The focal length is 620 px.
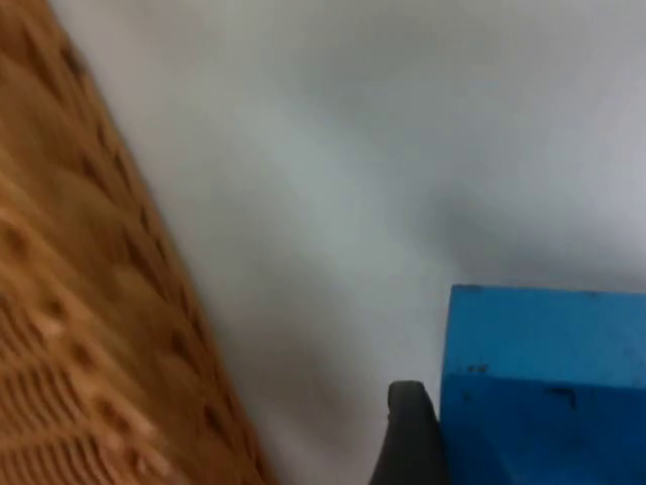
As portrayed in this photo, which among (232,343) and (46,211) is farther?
(232,343)

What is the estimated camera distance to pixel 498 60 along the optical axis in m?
0.135

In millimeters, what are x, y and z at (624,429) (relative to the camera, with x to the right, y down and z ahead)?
(45, 26, 94)

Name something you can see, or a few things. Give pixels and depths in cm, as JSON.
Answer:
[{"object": "blue block", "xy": [546, 385], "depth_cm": 9.5}]

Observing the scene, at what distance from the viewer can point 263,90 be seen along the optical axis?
0.154 metres

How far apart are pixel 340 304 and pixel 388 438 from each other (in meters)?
0.077

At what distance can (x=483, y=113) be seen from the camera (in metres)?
0.140

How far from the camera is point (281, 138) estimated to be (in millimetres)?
157

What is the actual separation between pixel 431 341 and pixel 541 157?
5.5cm

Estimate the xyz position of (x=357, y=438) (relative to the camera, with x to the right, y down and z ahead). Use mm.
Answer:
(9, 53, 180)

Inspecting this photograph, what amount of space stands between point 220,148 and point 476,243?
2.77 inches

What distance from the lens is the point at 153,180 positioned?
0.567 ft

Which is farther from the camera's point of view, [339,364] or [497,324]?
[339,364]

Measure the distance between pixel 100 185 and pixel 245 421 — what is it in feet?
0.249

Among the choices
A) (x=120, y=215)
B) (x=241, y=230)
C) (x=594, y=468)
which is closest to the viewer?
(x=594, y=468)

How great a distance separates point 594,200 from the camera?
0.460 ft

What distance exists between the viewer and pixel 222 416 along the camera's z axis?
0.532 feet

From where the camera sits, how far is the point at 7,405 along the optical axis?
195mm
